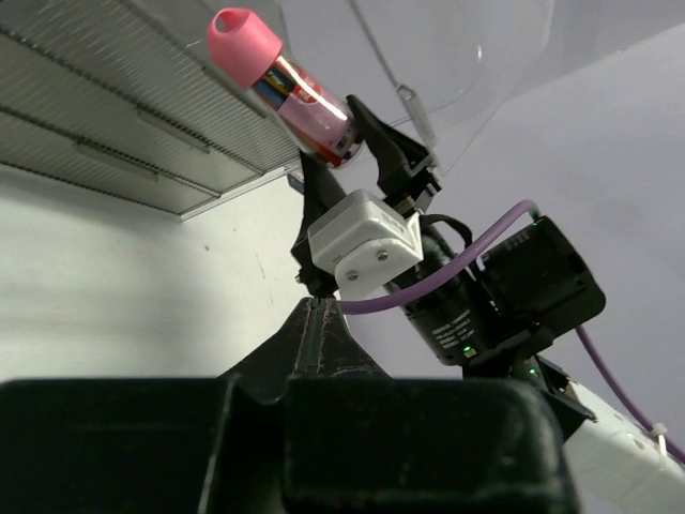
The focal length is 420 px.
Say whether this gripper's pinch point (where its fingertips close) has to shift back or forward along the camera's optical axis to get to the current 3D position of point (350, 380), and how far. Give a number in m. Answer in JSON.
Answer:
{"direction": "back", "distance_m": 0.115}

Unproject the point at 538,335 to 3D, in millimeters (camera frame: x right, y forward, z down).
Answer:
(138, 282, 50)

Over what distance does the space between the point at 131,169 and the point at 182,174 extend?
46 millimetres

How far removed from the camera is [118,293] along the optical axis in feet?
1.085

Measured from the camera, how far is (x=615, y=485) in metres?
0.297

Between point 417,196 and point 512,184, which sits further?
point 512,184

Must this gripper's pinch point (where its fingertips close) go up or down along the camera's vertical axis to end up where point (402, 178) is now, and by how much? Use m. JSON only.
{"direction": "up", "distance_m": 0.066}

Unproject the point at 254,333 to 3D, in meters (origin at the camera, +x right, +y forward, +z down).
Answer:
(-0.094, 0.491, 0.084)

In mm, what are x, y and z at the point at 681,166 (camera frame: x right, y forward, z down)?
(559, 670, -152)

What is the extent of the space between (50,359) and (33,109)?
152mm

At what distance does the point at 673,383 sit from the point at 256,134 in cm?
69.4

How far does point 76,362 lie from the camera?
0.280 metres

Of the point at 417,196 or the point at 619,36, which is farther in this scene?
the point at 619,36

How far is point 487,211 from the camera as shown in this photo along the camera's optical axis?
2.547 feet

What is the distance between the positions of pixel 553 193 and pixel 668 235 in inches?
7.09

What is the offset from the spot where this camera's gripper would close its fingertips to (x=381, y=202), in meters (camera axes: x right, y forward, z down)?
(0.031, 0.077, -0.048)

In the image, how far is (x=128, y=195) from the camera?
1.195 ft

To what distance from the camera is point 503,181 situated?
2.538 feet

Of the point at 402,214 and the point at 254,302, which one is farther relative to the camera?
the point at 254,302

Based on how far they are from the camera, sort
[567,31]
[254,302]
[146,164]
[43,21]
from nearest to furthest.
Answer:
[43,21] < [146,164] < [254,302] < [567,31]

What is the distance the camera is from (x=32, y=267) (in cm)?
27.4

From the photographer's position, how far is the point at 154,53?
0.223 metres

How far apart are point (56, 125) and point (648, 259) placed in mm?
790

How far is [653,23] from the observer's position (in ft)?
2.321

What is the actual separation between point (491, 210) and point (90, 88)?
68.9 centimetres

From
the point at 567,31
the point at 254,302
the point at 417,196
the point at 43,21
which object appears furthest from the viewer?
the point at 567,31

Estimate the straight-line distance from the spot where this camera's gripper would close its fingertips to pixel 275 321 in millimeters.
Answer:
409
